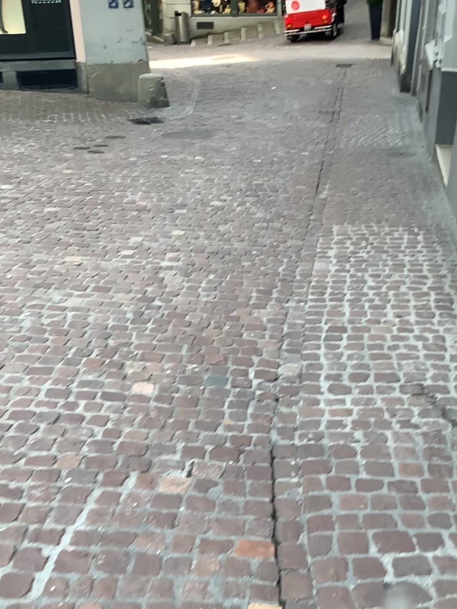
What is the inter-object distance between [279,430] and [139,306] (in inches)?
56.1

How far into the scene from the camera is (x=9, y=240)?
497cm

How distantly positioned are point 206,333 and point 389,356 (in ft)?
3.05

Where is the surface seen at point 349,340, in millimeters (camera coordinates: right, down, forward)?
(603, 179, 3515)

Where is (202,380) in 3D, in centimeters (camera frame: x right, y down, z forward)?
(-11, 34, 316)

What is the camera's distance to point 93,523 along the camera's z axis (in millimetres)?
2250

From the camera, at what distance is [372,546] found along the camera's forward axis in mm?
2129

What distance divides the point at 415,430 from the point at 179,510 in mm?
992

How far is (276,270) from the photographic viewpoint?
14.6 feet

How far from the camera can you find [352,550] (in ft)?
6.96

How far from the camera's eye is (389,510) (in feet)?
7.50

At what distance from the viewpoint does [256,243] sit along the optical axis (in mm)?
4934

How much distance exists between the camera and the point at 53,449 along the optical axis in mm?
2634

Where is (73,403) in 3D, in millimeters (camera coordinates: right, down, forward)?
(-641, 409, 2956)

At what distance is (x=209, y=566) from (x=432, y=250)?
3184 millimetres

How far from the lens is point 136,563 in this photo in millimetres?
2084

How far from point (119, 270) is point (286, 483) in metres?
2.35
